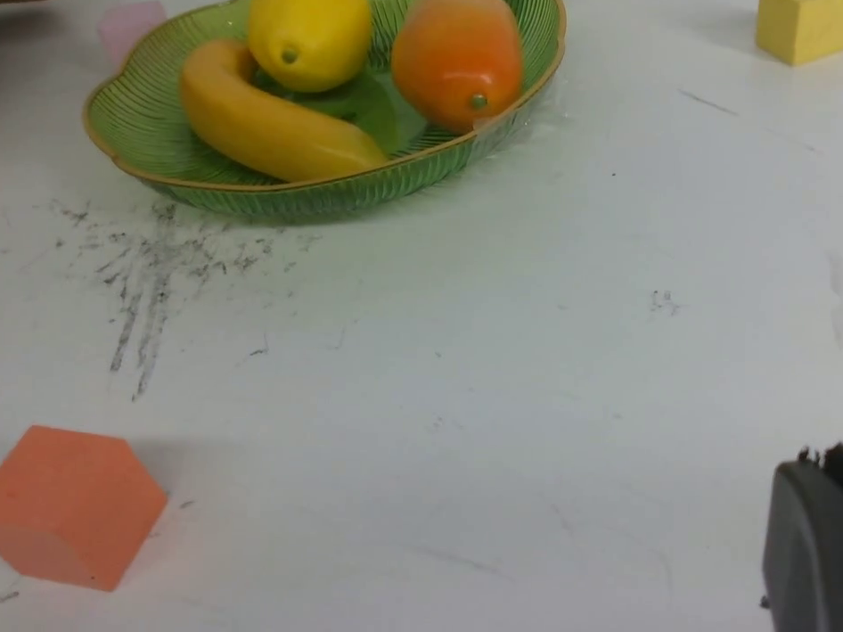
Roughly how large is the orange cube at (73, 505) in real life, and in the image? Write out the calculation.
Real size ≈ 5.4 cm
Endpoints: (21, 572), (124, 441)
Size in pixels = √((124 - 21)² + (572 - 441)²) = 167 px
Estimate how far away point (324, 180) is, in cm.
34.5
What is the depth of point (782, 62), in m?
0.438
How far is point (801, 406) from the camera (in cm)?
27.1
